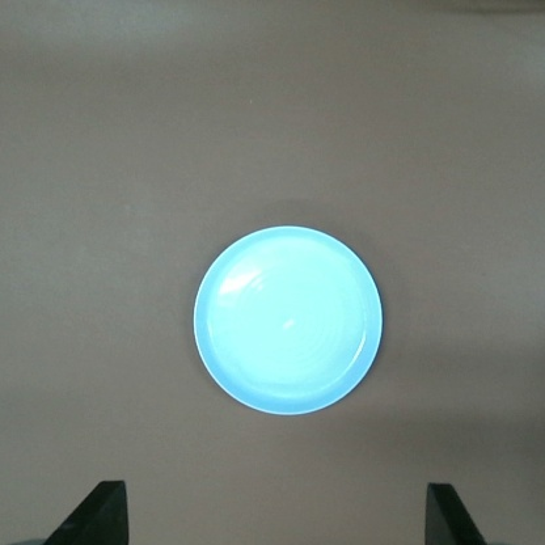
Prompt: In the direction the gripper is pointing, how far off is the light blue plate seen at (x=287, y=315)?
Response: 354 mm from the fingertips.

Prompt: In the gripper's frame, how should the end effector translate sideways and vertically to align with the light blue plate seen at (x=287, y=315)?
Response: It's 11 mm to the left and 36 mm up.

